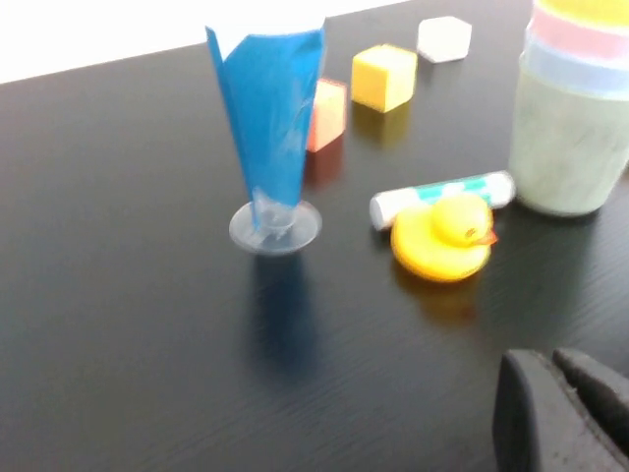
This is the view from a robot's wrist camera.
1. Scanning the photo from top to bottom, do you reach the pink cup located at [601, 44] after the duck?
no
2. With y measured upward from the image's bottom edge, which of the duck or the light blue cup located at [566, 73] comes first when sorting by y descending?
the light blue cup
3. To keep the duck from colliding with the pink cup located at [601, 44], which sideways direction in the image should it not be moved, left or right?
right
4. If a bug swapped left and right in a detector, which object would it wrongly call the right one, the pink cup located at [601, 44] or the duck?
the duck
